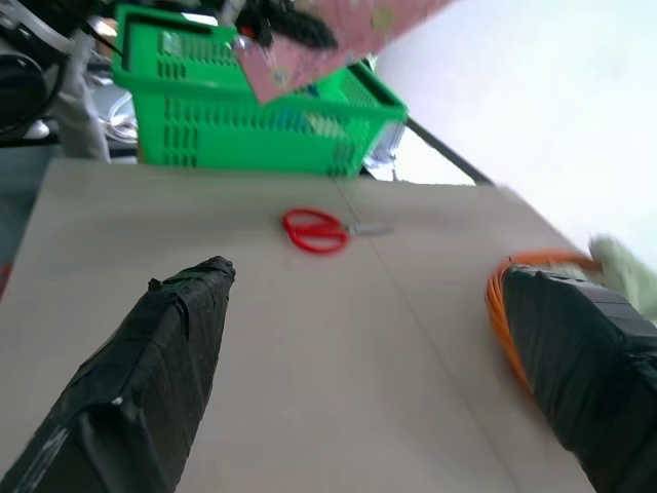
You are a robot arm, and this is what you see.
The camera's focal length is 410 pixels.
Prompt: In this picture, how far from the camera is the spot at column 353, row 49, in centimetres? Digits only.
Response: 34.1

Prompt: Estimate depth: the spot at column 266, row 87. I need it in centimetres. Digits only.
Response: 35.7

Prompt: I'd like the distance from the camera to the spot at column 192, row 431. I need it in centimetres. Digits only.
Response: 7.8

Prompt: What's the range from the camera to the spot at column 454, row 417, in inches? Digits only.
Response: 13.8

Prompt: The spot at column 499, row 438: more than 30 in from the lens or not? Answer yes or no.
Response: no

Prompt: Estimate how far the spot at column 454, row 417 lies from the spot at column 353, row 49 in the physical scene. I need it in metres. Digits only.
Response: 0.330

